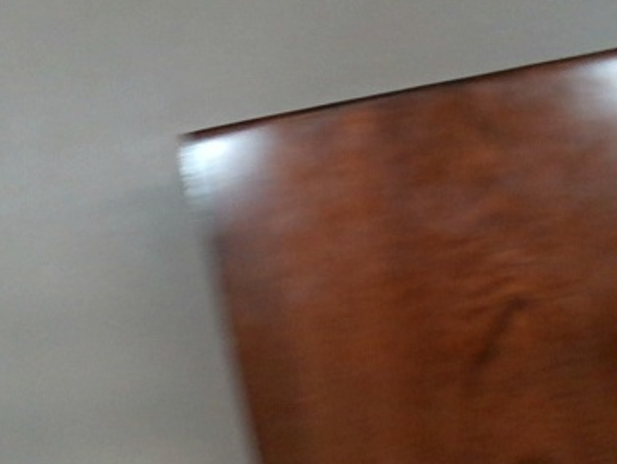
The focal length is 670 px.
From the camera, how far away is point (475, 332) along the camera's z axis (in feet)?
1.125

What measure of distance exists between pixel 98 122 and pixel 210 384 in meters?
0.247

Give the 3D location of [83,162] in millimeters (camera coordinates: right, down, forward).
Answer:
(-194, -59, 595)

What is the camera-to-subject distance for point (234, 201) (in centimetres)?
35.6

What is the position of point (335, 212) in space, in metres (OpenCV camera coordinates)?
(0.015, -0.010, 0.348)

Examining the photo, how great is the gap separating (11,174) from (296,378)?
37.7 centimetres

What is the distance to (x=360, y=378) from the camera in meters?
0.355

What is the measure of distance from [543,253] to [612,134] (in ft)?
0.216

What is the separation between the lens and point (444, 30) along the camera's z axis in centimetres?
54.1

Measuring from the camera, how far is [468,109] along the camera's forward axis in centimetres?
33.3

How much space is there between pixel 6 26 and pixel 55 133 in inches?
3.77

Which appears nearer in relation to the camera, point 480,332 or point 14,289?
point 480,332

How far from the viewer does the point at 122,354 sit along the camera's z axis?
0.607 meters

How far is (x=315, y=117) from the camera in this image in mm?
345

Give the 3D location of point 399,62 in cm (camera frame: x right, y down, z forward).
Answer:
(7.4, -13.5, 54.8)

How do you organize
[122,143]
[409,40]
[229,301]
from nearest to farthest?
[229,301], [409,40], [122,143]

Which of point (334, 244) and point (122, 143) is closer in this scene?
point (334, 244)

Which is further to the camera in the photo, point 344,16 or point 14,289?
point 14,289

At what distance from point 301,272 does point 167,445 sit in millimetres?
337

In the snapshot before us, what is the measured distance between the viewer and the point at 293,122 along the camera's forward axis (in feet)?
1.139

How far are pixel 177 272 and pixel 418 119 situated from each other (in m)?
0.320

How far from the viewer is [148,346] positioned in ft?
1.978

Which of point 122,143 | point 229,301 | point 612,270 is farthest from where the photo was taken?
point 122,143
